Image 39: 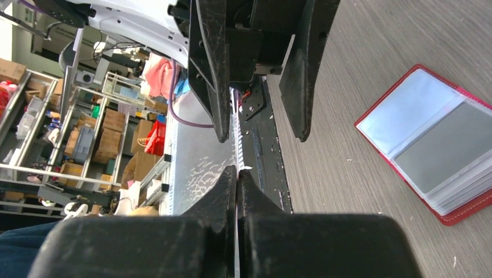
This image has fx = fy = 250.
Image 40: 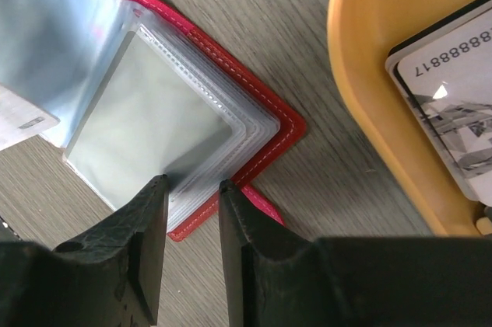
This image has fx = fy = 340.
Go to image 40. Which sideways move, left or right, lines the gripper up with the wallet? left
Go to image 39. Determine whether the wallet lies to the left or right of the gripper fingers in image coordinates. right
